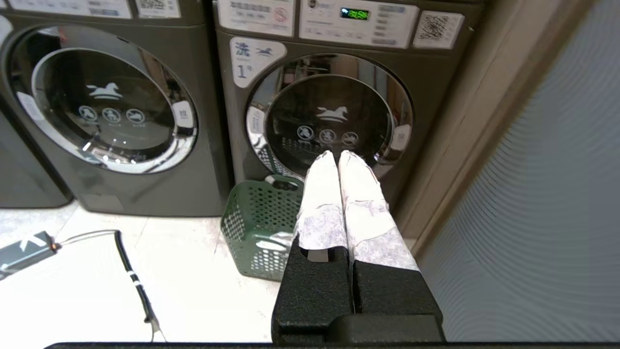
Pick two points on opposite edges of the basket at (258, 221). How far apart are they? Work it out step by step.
Real size ≈ 40.0 cm
Opposite edges: (246, 275), (269, 176)
Size in pixels = √((269 − 246)² + (275 − 176)²) = 102 px
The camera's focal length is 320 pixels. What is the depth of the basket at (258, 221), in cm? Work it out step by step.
Distance = focal length × real size ÷ size in pixels = 320 × 40.0 ÷ 102 = 125.5 cm
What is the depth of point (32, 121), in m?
1.03
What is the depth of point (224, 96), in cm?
97.6
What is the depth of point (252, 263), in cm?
117.4
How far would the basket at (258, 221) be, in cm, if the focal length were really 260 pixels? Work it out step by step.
Distance = focal length × real size ÷ size in pixels = 260 × 40.0 ÷ 102 = 102.0 cm
